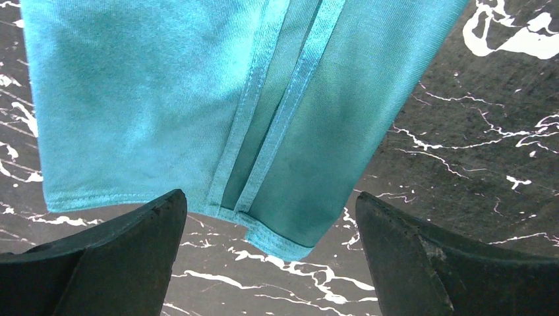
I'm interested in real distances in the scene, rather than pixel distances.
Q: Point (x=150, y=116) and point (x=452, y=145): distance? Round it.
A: That's roughly 17 cm.
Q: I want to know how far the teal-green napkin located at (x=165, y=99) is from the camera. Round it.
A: Approximately 15 cm.
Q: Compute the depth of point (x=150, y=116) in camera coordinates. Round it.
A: Looks like 15 cm.
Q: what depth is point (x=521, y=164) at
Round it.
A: Depth: 16 cm.
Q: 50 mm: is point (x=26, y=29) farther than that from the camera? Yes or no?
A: yes
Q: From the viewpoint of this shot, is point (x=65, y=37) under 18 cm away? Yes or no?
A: yes
